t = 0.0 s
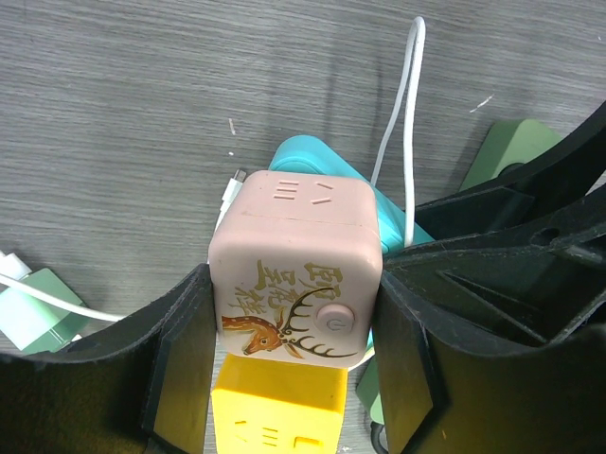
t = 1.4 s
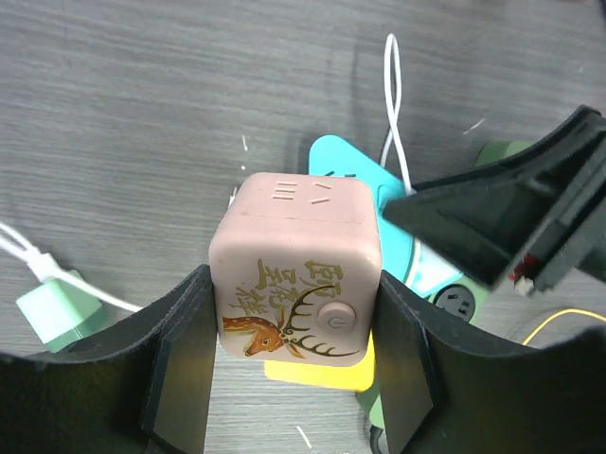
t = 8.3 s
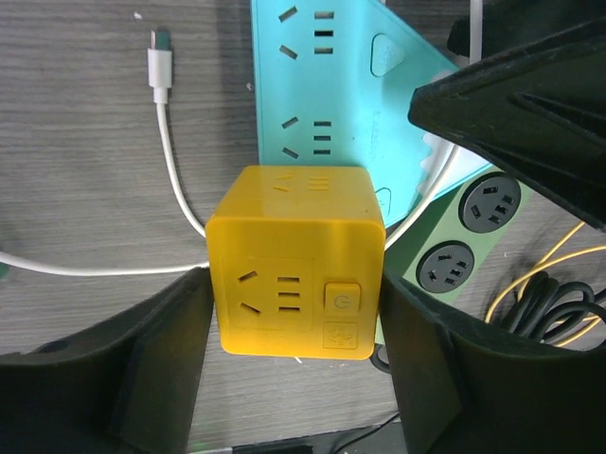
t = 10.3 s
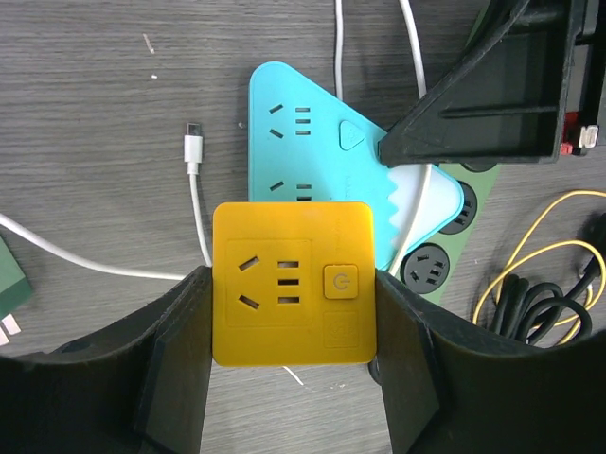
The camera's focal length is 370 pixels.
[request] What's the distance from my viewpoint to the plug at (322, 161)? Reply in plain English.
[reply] Depth: 197 millimetres.
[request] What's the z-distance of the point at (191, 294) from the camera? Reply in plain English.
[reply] It's 111 millimetres away.
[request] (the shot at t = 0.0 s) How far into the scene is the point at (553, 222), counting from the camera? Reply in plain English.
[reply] Depth: 130 millimetres.
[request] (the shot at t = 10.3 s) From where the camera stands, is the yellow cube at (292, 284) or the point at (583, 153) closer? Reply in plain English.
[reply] That would be the yellow cube at (292, 284).
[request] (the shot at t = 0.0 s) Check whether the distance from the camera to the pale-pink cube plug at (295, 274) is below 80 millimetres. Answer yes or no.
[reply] no
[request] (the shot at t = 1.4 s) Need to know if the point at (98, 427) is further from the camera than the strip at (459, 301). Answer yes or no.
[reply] no
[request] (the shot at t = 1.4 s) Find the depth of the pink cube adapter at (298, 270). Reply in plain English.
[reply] The depth is 116 millimetres.
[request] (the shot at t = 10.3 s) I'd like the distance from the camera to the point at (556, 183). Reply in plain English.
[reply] Somewhere near 297 millimetres.
